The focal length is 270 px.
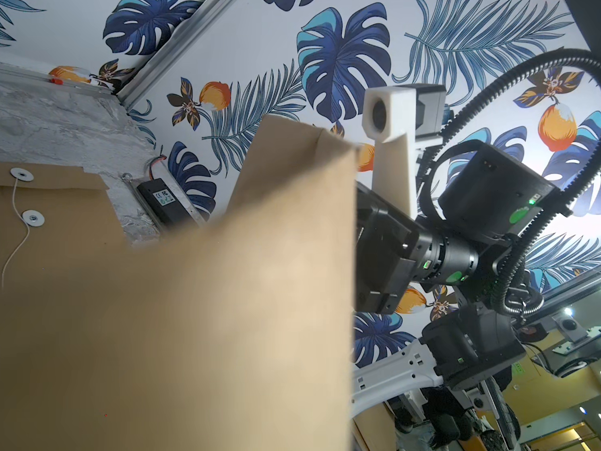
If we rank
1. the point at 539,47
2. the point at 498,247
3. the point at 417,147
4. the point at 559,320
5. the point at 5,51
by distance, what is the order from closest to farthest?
the point at 417,147 → the point at 498,247 → the point at 5,51 → the point at 539,47 → the point at 559,320

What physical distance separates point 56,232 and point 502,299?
1.844 ft

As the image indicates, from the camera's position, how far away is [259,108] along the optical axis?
70.0 centimetres

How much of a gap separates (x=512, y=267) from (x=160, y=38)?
83.9 centimetres

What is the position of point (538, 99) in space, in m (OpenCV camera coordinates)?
(0.533, -0.264, 0.578)

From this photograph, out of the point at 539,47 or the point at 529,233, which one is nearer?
the point at 529,233

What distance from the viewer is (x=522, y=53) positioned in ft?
1.851

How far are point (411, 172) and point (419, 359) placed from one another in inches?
14.77

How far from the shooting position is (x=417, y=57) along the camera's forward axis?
1.984 feet

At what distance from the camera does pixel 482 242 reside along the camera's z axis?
0.239 m

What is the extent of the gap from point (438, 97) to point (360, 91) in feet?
1.637

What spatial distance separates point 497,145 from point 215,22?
0.746m

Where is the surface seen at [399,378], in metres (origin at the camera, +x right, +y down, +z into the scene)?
(0.170, 0.243, 0.468)

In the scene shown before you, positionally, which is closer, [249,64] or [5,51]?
[5,51]

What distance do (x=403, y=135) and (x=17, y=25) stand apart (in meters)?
0.651

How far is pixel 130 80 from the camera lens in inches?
29.35

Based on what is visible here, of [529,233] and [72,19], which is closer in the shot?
[529,233]

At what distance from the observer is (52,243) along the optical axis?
1.262 feet

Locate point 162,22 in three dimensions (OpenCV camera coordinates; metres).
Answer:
(-0.324, -0.448, 0.624)

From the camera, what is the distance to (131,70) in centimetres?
71.3

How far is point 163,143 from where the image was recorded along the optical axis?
30.41 inches

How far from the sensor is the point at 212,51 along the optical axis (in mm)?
687

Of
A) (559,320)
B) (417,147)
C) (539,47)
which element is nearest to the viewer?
(417,147)
